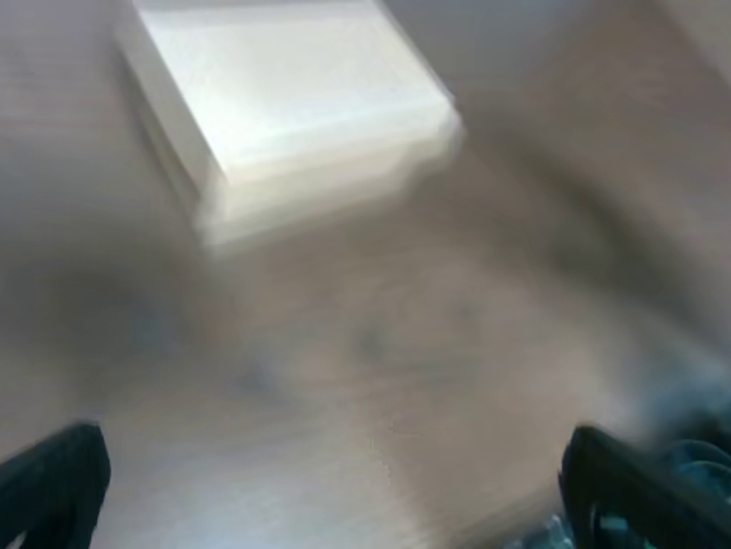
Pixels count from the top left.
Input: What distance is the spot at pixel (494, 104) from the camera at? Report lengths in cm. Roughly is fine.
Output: 59 cm
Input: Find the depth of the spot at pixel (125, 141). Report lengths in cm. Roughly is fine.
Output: 38 cm
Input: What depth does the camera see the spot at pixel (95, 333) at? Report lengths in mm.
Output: 316 mm
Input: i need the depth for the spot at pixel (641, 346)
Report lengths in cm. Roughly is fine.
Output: 50 cm
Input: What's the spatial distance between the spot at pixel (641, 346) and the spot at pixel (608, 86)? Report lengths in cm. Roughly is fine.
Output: 39 cm
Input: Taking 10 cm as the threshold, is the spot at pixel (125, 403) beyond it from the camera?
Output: yes
